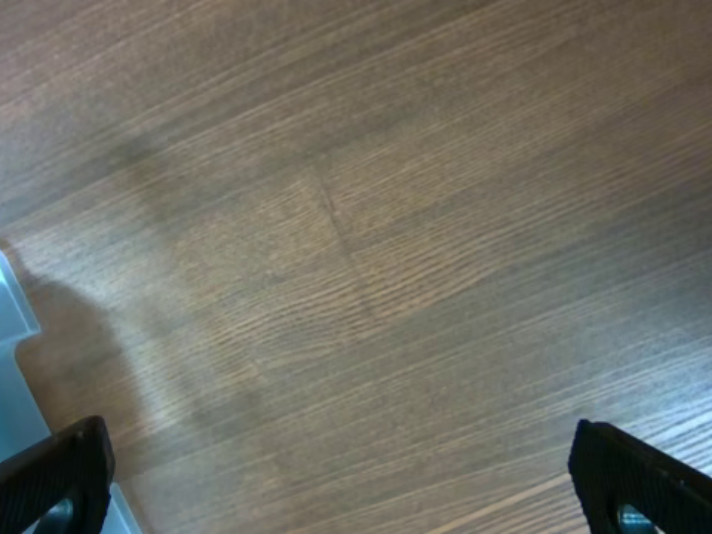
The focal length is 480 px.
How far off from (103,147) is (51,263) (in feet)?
0.253

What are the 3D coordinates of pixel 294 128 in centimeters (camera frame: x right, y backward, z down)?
(-3.6, -28.1, -8.1)

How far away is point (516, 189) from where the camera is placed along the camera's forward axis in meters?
0.274

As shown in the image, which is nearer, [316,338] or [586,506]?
[586,506]

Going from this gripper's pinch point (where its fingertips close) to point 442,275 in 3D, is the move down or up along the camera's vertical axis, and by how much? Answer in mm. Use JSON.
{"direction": "up", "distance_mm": 30}

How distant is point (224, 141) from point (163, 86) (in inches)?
1.97

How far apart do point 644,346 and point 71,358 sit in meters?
0.337

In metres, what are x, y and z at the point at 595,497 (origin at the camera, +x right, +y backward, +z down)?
(0.044, -0.088, 0.042)

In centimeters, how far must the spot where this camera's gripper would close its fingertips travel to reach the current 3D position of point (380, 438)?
19.7

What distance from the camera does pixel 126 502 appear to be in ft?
0.950

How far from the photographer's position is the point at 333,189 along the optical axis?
0.280 m

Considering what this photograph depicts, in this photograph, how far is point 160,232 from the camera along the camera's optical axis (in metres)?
0.286

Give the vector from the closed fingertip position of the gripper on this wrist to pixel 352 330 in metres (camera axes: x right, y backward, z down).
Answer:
(-0.001, -0.186, 0.002)

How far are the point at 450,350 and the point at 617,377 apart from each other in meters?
0.096

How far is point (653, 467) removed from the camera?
0.072m

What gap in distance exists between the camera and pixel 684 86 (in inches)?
10.57

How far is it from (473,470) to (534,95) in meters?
0.218

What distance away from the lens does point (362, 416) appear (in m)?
0.281

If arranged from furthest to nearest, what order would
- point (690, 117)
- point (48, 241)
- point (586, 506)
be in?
1. point (48, 241)
2. point (690, 117)
3. point (586, 506)

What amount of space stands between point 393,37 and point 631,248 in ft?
0.594

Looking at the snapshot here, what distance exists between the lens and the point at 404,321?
0.915 ft

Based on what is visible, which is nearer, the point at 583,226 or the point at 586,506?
the point at 586,506

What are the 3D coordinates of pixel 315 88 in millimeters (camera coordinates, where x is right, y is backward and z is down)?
(-24, -280, -104)

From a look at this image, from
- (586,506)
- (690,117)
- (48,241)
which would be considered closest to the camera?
(586,506)

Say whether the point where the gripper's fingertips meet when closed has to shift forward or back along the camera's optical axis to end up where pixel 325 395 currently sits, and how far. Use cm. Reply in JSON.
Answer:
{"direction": "forward", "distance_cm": 18.7}

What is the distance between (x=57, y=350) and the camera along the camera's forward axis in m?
0.290
